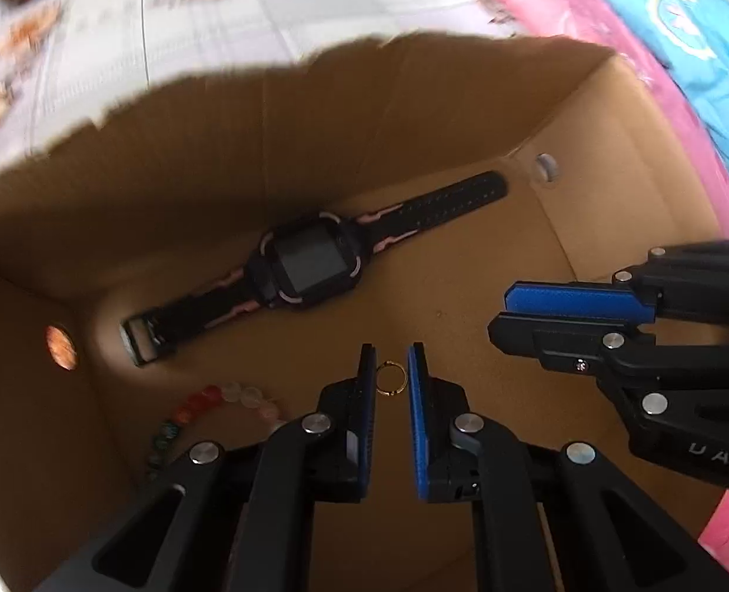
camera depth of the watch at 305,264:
16.3 cm.
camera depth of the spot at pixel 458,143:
17.3 cm.
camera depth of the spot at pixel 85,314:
14.4 cm.
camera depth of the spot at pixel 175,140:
8.5 cm.
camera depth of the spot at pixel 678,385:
6.7 cm.
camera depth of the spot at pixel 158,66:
18.4 cm.
